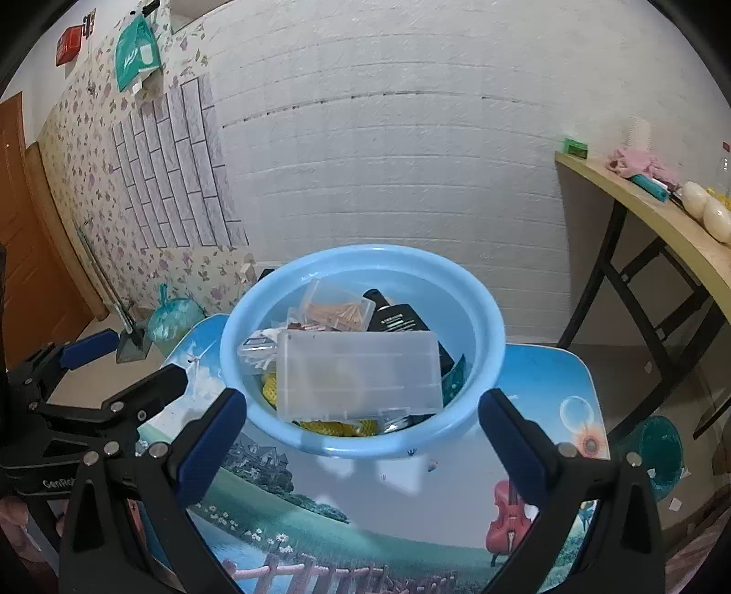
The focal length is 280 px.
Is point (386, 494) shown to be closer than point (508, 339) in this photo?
Yes

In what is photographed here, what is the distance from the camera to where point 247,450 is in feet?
0.706

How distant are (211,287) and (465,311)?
106.3 centimetres

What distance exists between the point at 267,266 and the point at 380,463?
0.821 metres

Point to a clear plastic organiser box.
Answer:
(361,373)

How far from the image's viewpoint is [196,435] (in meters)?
0.067

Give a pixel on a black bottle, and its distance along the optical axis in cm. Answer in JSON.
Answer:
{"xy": [398, 318], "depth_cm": 28.0}

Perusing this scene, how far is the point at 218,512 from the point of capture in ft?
0.537

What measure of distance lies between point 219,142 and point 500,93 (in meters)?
0.753

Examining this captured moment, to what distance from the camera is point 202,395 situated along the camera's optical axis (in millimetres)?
267

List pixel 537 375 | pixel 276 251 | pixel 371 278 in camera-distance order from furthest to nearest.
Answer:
pixel 276 251, pixel 371 278, pixel 537 375

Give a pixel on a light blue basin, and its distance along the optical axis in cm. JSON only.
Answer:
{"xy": [475, 320], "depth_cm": 22.2}

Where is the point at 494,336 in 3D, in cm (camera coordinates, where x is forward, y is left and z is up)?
(18.8, -9.6, -2.1)

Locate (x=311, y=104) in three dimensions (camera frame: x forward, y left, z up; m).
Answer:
(0.544, 0.126, 0.497)

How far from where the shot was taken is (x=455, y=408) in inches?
6.20

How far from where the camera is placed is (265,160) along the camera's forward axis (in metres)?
0.661

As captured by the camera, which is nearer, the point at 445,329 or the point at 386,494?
the point at 386,494

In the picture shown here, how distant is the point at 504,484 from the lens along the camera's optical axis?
0.169 metres

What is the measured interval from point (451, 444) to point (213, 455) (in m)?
0.195

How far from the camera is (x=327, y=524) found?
6.38 inches

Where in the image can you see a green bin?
[663,453]
